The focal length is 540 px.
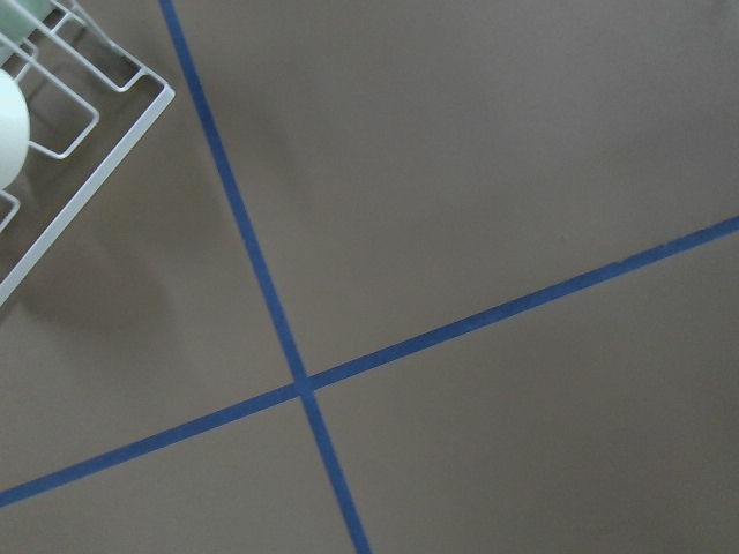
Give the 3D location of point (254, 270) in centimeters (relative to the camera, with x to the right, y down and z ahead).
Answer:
(-8.1, -0.7, 37.9)

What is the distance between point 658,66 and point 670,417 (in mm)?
248

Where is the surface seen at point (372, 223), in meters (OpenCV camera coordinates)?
(0.002, -0.040, 0.380)

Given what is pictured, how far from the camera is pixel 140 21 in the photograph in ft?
1.358

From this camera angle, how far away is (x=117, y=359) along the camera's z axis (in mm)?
374

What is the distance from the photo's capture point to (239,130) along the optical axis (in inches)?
15.59

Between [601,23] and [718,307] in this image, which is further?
[601,23]

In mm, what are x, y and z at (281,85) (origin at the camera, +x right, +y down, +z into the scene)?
(-66, -145, 400)

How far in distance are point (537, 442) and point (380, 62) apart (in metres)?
0.291

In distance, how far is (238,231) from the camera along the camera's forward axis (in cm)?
38.4

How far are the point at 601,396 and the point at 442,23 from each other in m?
0.290

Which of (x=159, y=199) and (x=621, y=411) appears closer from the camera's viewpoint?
(x=621, y=411)

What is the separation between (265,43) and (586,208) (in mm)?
265

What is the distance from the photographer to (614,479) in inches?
13.63

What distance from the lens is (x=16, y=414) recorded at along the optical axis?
372 millimetres

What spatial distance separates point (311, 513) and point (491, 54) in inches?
13.64

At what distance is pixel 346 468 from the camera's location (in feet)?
1.167

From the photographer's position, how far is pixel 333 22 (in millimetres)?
406

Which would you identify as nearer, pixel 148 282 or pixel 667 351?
pixel 667 351

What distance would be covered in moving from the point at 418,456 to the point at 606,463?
0.122 metres

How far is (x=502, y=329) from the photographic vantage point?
364 millimetres
